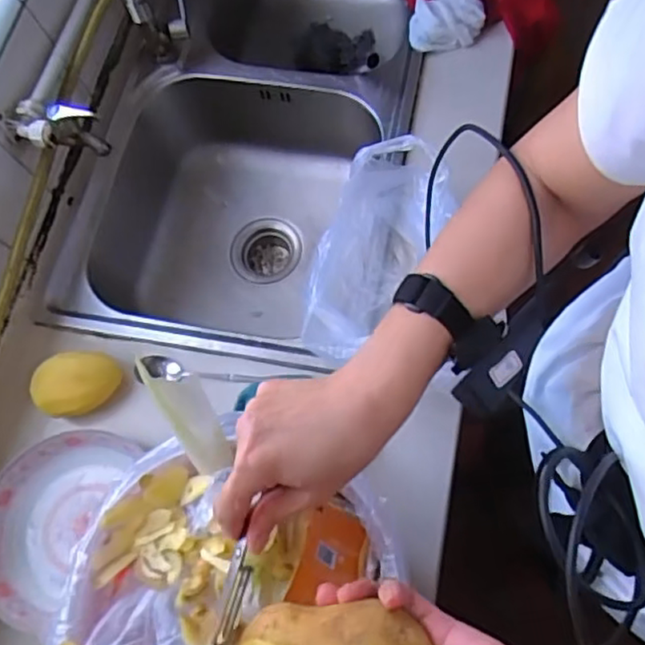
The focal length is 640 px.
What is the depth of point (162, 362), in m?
0.730
